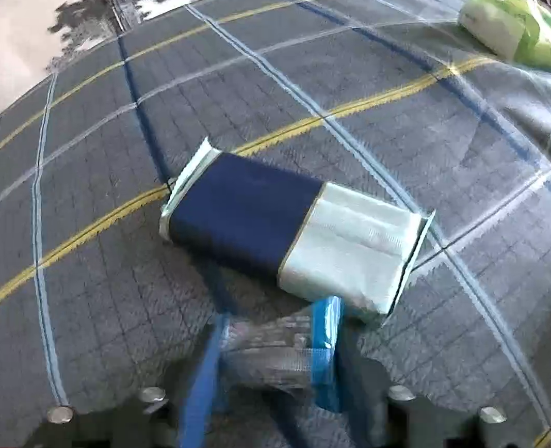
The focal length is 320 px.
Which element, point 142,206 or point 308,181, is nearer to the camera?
point 308,181

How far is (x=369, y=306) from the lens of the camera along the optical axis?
111 millimetres

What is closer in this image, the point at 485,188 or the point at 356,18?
the point at 485,188

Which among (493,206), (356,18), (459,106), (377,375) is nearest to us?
(377,375)

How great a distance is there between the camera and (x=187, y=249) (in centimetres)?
15.1

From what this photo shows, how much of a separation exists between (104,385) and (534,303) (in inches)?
8.46

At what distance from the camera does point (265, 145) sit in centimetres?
18.5

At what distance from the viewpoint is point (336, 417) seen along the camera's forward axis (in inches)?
4.14

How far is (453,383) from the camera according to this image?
105 mm

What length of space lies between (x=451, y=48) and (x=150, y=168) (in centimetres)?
27.7

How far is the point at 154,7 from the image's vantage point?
68.0 cm

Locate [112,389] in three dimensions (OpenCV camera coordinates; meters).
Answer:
(-0.077, 0.075, 0.119)

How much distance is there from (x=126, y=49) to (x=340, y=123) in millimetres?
289

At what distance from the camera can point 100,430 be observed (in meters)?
0.059

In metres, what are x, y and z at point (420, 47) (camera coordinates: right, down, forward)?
(0.127, -0.160, 0.229)

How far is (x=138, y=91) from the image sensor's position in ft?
0.795

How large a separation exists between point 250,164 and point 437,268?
10.4cm
